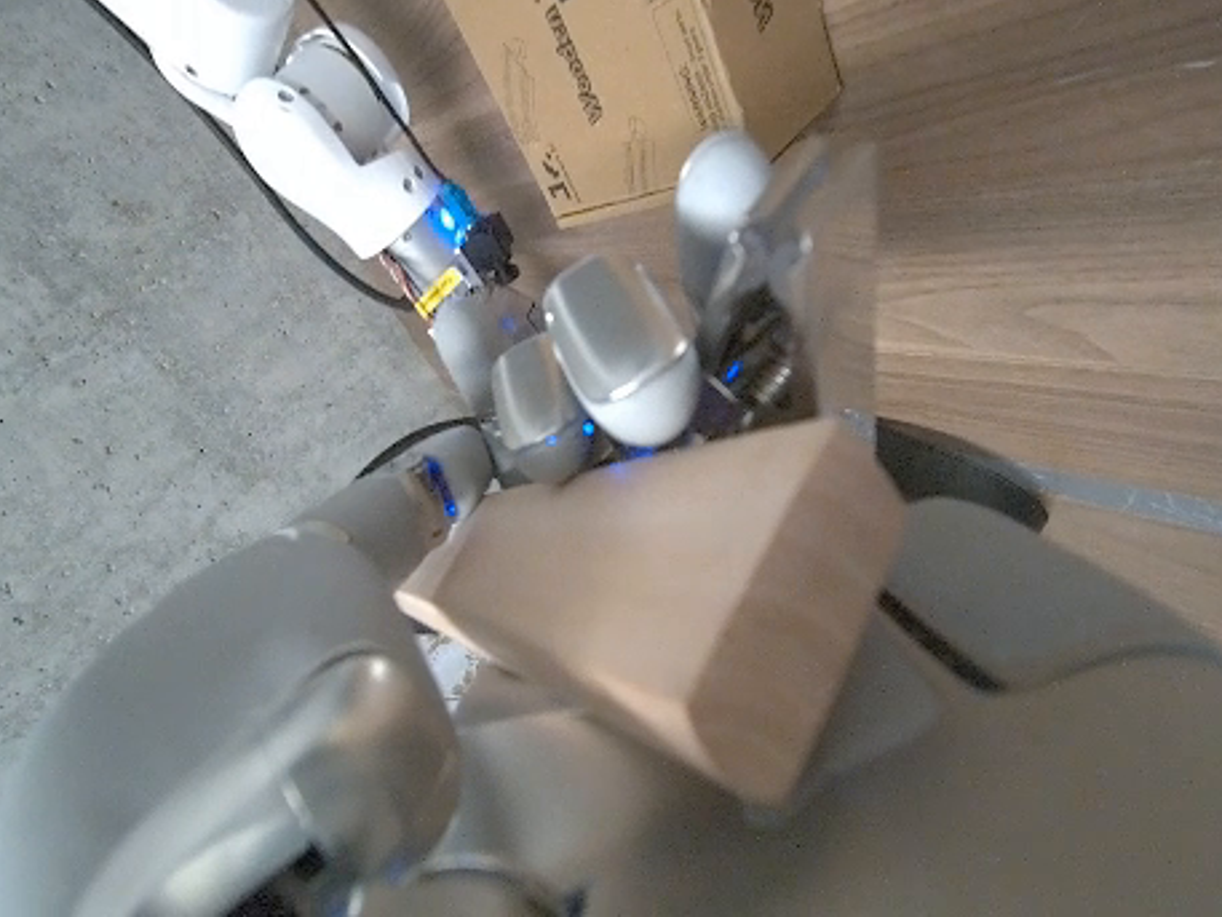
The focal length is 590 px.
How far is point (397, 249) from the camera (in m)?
0.375
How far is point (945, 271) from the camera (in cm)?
28.4
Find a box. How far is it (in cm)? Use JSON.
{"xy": [637, 49], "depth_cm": 24.0}
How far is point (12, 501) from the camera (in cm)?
65.9
